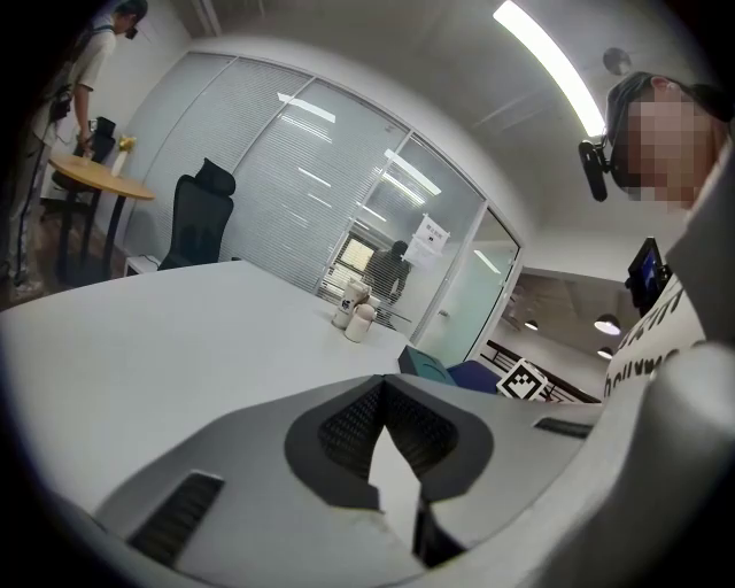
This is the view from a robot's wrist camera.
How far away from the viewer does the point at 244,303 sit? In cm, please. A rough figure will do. 43 cm.
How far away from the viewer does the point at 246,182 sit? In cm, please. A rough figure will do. 102 cm.
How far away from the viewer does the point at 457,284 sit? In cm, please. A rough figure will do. 174 cm.
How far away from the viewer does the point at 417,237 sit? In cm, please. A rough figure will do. 149 cm.
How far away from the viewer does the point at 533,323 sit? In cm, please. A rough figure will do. 347 cm.
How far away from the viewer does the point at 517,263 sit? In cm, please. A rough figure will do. 192 cm.
